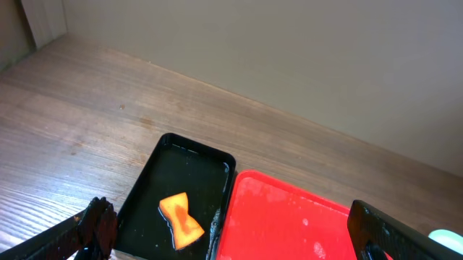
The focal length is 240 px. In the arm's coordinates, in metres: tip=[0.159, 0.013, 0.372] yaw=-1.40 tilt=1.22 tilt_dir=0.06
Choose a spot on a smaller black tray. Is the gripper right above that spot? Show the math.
Smaller black tray: at (145, 195)
Spot straight below the gripper: below the picture
Error right in the picture ≈ -0.065 m
Error up in the picture ≈ 0.185 m
Picture right, in the arm's axes = (cos(yaw), sin(yaw)) = (cos(-1.40), sin(-1.40)) = (0.170, -0.985)
Picture up, in the arm's axes = (-sin(yaw), cos(yaw)) = (0.985, 0.170)
Move = error right * picture right + error up * picture up = -0.065 * (0.170, -0.985) + 0.185 * (0.985, 0.170) = (0.171, 0.095) m
Target = tip + move = (0.159, 0.013) + (0.171, 0.095) = (0.330, 0.108) m
Length of the move = sqrt(0.171^2 + 0.095^2) = 0.196 m
Lined up (within 0.02 m)? 0.196 >= 0.02, so no
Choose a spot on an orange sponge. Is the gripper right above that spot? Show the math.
Orange sponge: at (181, 221)
Spot straight below the gripper: below the picture
Error right in the picture ≈ 0.012 m
Error up in the picture ≈ 0.131 m
Picture right, in the arm's axes = (cos(yaw), sin(yaw)) = (cos(-1.40), sin(-1.40)) = (0.170, -0.985)
Picture up, in the arm's axes = (-sin(yaw), cos(yaw)) = (0.985, 0.170)
Move = error right * picture right + error up * picture up = 0.012 * (0.170, -0.985) + 0.131 * (0.985, 0.170) = (0.131, 0.010) m
Target = tip + move = (0.159, 0.013) + (0.131, 0.010) = (0.290, 0.023) m
Length of the move = sqrt(0.131^2 + 0.010^2) = 0.131 m
Lined up (within 0.02 m)? 0.131 >= 0.02, so no
